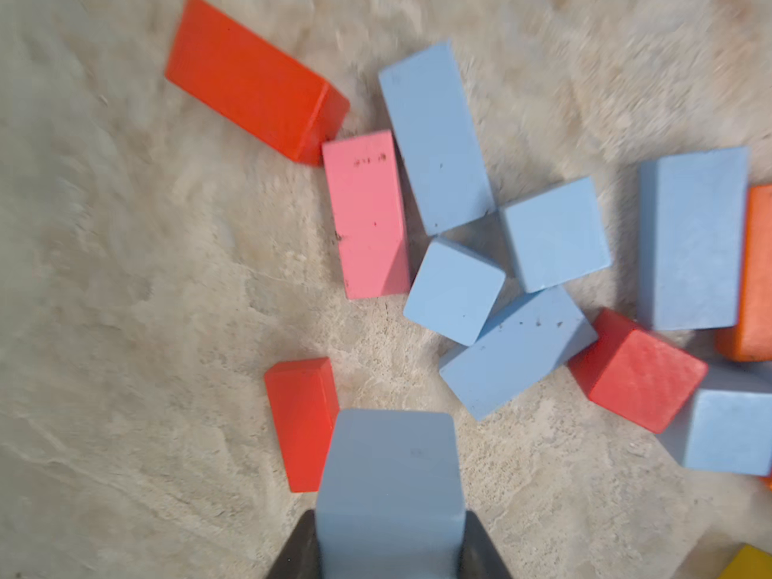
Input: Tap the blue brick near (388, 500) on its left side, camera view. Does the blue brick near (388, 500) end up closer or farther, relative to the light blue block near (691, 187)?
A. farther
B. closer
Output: B
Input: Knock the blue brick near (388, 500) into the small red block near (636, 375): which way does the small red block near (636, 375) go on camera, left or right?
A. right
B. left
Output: A
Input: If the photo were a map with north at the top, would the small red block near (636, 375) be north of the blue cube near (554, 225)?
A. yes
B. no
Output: B
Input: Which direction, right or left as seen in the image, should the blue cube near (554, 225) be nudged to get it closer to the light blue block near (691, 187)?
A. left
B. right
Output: B
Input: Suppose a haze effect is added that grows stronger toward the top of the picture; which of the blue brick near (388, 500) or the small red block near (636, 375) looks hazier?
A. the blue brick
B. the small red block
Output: B
